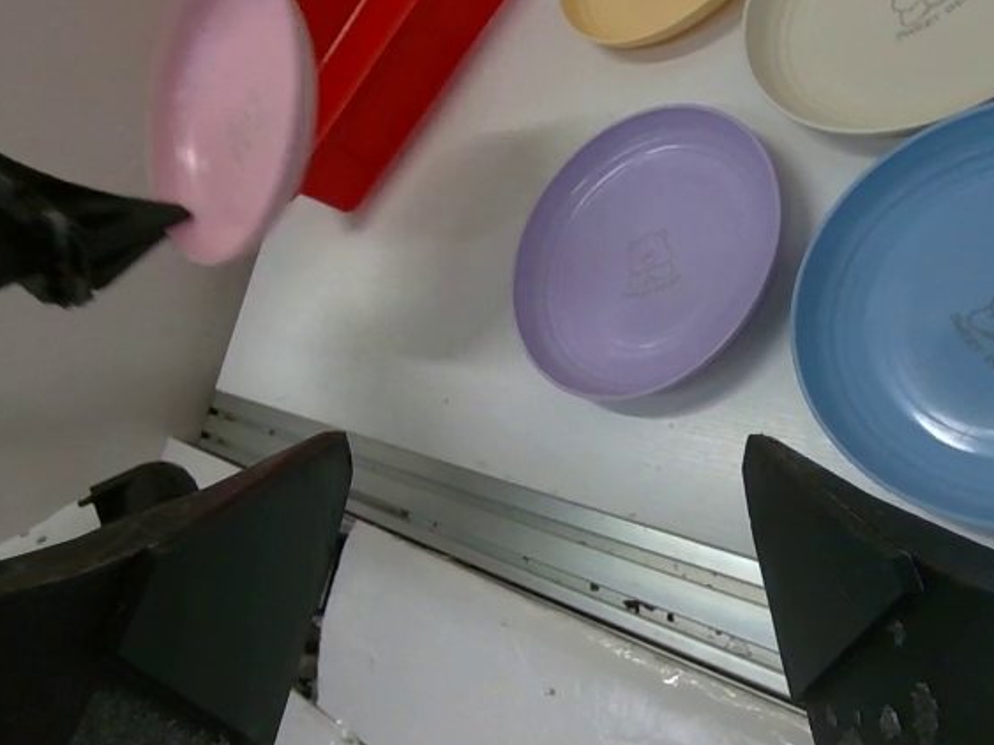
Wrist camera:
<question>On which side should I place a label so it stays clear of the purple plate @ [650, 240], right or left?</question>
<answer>left</answer>
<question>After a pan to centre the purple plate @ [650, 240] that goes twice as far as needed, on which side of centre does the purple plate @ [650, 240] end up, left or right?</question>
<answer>left</answer>
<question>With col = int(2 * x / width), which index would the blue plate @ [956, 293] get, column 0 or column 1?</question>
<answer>column 1</answer>
